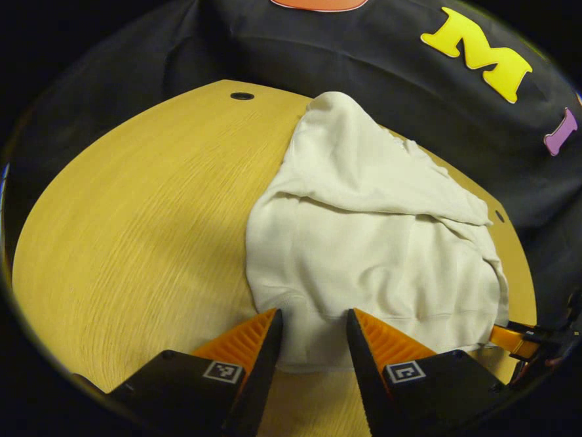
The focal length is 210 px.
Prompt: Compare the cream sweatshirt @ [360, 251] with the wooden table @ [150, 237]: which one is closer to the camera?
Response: wooden table

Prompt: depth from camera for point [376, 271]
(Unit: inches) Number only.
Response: 6.0

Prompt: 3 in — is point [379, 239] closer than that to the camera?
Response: no

